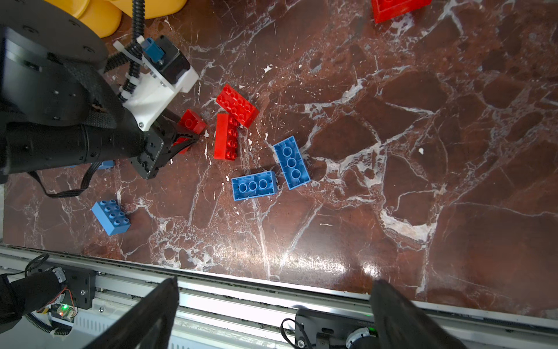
Prompt: Is the straight-line distance from the robot's fingertips to the red lego seen at (231, 101) more than 50 cm? (Y/N)
Response: N.

Prompt: Which way must the side-lying red studded plastic brick seen at (190, 121) move, left or right in the image, to line up with the gripper?
Response: right

